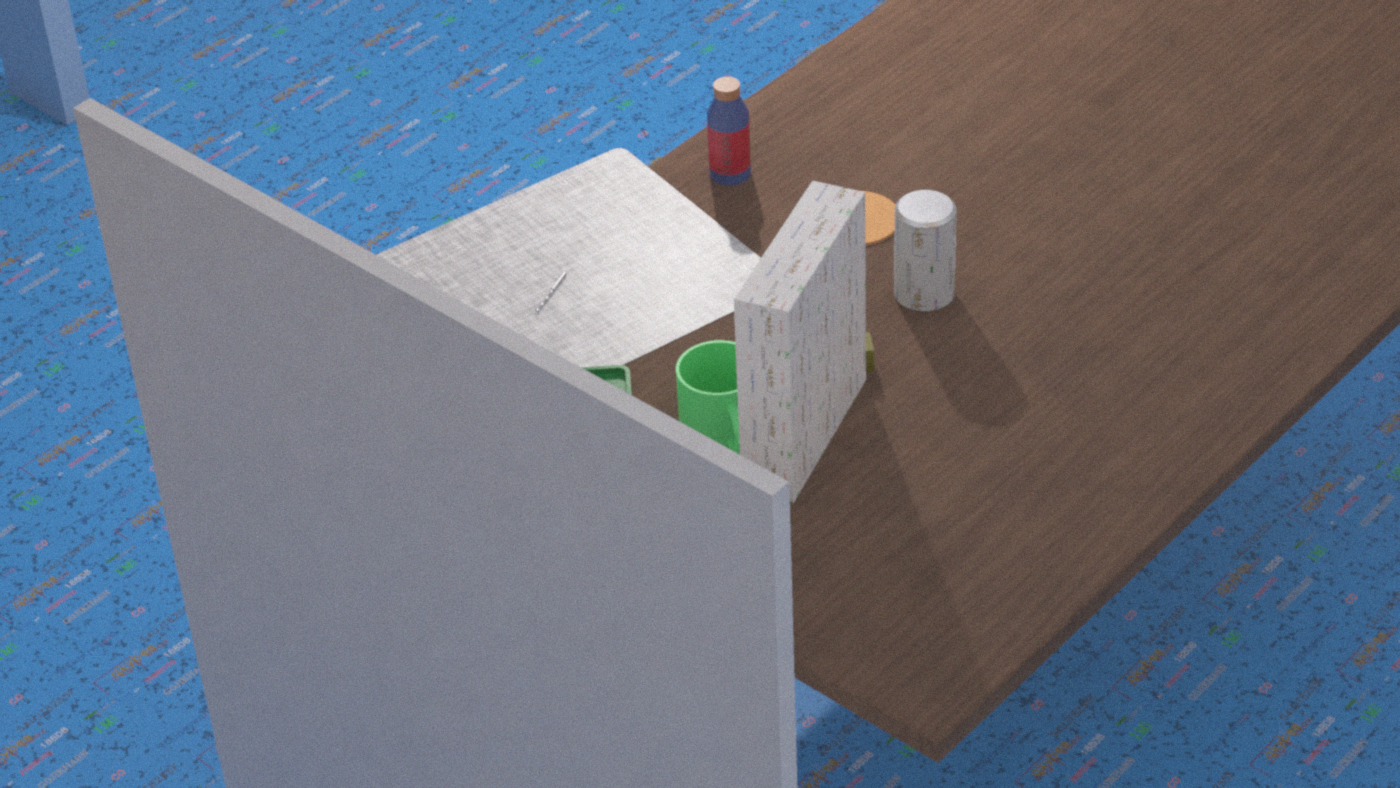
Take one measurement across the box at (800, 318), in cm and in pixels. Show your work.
Actual size: about 29.4 cm
Edges: (800, 199), (800, 490)
Apparent size = 490 - 199 = 291 px
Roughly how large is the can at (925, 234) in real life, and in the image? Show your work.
Actual size: about 13.3 cm
Edges: (925, 190), (925, 311)
Apparent size = 311 - 190 = 121 px
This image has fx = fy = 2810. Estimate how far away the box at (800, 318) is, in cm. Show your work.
Distance from the camera = focal length * actual size / apparent size = 2810 * 29.4 / 291 = 283.9 cm
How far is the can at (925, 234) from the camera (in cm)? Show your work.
Distance from the camera = focal length * actual size / apparent size = 2810 * 13.3 / 121 = 308.9 cm
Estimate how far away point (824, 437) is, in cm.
287.4
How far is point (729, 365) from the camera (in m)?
2.909
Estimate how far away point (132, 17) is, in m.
4.730
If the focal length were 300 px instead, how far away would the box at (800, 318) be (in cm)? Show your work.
Distance from the camera = focal length * actual size / apparent size = 300 * 29.4 / 291 = 30.3 cm
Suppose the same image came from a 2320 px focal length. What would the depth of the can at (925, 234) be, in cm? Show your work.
Distance from the camera = focal length * actual size / apparent size = 2320 * 13.3 / 121 = 255.0 cm
